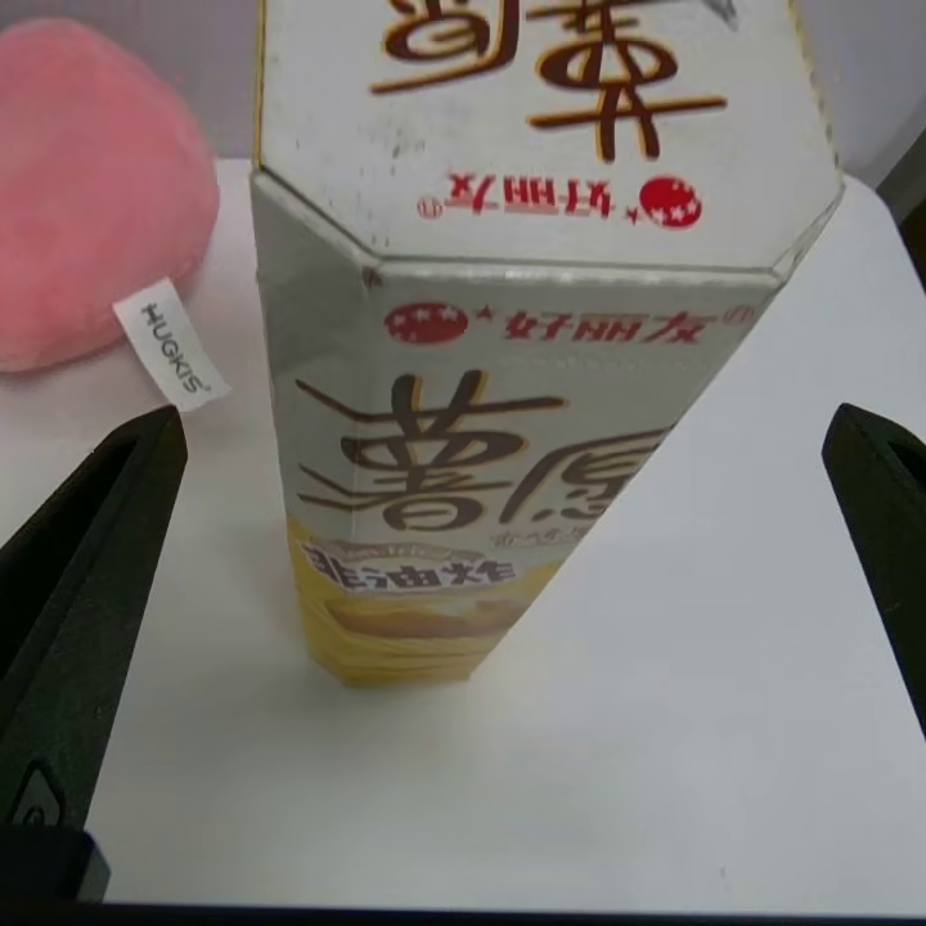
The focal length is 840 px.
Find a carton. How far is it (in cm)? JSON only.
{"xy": [499, 295], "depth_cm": 7.7}
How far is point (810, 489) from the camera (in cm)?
31.5
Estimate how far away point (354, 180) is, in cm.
7.5
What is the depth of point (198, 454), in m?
0.29
